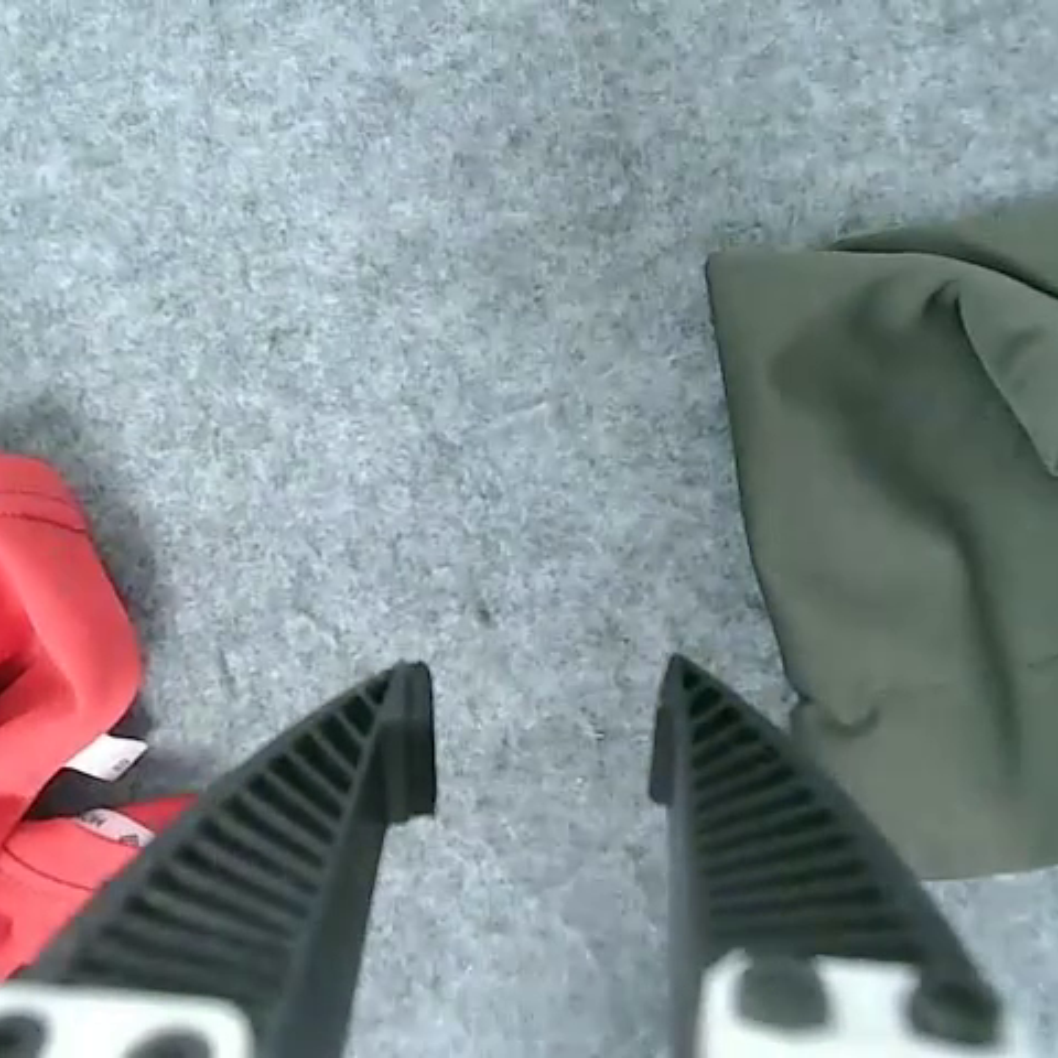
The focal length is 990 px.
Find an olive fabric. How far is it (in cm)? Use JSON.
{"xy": [966, 402], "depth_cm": 25.7}
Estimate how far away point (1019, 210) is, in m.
0.255
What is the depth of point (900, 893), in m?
0.087
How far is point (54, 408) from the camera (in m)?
0.264
